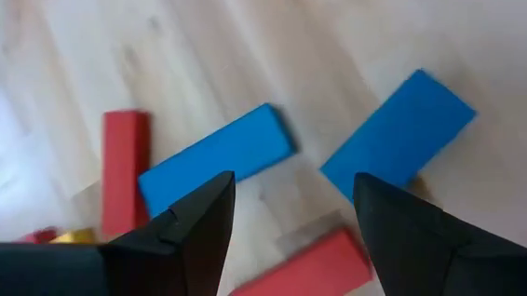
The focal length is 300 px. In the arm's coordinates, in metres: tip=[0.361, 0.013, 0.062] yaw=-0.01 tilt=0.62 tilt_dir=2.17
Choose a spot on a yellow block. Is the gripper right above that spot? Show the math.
Yellow block: pixel (81, 235)
Going straight down, the gripper lands at: (325, 181)
Gap right in the image ≈ -0.157 m
Gap up in the image ≈ -0.037 m
Image right, in the arm's axes = (cos(yaw), sin(yaw)) = (cos(-0.01), sin(-0.01)) = (1.000, -0.010)
Image up, in the arm's axes = (-sin(yaw), cos(yaw)) = (0.010, 1.000)
Move = gap right × image right + gap up × image up = -0.157 × (1.000, -0.010) + (-0.037) × (0.010, 1.000) = (-0.157, -0.035) m
Target = tip + move = (0.361, 0.013) + (-0.157, -0.035) = (0.204, -0.022) m
Distance to move = √((-0.157)² + (-0.035)²) = 0.161 m
Lined up (within 0.02 m)? 0.161 ≥ 0.02, so no
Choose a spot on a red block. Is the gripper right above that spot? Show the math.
Red block: pixel (127, 124)
Going straight down, the gripper lands at: (325, 181)
Gap right in the image ≈ -0.114 m
Gap up in the image ≈ 0.034 m
Image right, in the arm's axes = (cos(yaw), sin(yaw)) = (cos(-0.01), sin(-0.01)) = (1.000, -0.010)
Image up, in the arm's axes = (-sin(yaw), cos(yaw)) = (0.010, 1.000)
Move = gap right × image right + gap up × image up = -0.114 × (1.000, -0.010) + 0.034 × (0.010, 1.000) = (-0.114, 0.035) m
Target = tip + move = (0.361, 0.013) + (-0.114, 0.035) = (0.247, 0.048) m
Distance to move = √((-0.114)² + 0.035²) = 0.119 m
Lined up (within 0.02 m)? 0.119 ≥ 0.02, so no
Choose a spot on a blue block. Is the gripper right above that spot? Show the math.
Blue block: pixel (423, 115)
Going straight down, the gripper lands at: (325, 181)
Gap right in the image ≈ 0.047 m
Gap up in the image ≈ 0.026 m
Image right, in the arm's axes = (cos(yaw), sin(yaw)) = (cos(-0.01), sin(-0.01)) = (1.000, -0.010)
Image up, in the arm's axes = (-sin(yaw), cos(yaw)) = (0.010, 1.000)
Move = gap right × image right + gap up × image up = 0.047 × (1.000, -0.010) + 0.026 × (0.010, 1.000) = (0.047, 0.026) m
Target = tip + move = (0.361, 0.013) + (0.047, 0.026) = (0.408, 0.039) m
Distance to move = √(0.047² + 0.026²) = 0.054 m
Lined up (within 0.02 m)? 0.054 ≥ 0.02, so no
